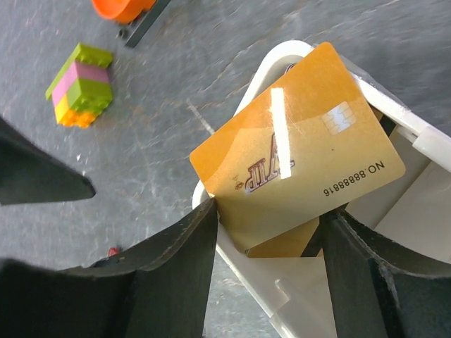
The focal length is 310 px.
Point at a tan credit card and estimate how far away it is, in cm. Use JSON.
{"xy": [299, 155], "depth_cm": 11.2}
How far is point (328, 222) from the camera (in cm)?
12.1
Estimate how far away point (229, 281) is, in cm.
22.4
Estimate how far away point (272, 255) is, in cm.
14.2
